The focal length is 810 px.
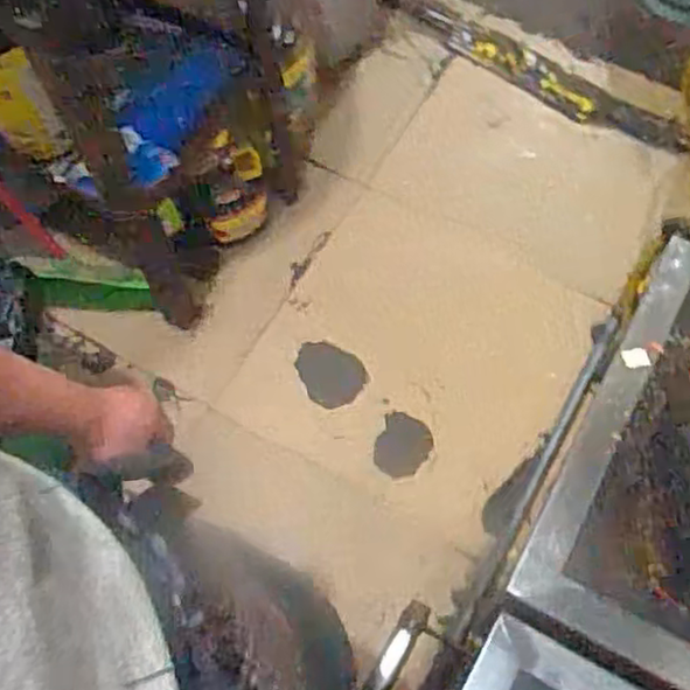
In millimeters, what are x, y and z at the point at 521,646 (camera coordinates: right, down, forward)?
(233, 397, 1052)

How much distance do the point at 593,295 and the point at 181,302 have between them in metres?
0.908

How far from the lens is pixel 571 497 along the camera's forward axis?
1.114 m

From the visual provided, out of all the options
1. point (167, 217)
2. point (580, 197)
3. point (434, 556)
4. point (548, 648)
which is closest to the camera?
point (548, 648)

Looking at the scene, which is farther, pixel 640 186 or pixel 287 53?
pixel 640 186

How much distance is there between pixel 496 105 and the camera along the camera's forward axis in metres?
2.022

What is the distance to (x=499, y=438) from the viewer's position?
161.6 centimetres

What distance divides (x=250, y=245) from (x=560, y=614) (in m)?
1.069

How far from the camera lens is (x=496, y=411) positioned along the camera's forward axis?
1638mm

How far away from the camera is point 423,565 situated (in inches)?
61.05

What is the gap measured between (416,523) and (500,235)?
0.691 meters

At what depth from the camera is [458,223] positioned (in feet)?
6.142

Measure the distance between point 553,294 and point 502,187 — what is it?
1.102ft

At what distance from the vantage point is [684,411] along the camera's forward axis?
1.095 meters

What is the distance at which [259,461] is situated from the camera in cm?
166.0

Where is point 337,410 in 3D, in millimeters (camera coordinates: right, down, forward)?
(-13, 137, 1691)

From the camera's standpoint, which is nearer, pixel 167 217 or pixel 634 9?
pixel 167 217

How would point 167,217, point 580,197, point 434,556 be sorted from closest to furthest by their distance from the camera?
point 434,556 → point 167,217 → point 580,197

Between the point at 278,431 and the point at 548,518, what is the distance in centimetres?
70.3

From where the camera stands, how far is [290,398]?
5.576 ft

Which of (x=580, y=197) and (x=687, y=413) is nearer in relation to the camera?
(x=687, y=413)

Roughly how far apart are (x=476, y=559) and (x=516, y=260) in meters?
0.667

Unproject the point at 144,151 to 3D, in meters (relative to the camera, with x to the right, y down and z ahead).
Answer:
(-0.354, -0.343, 1.465)
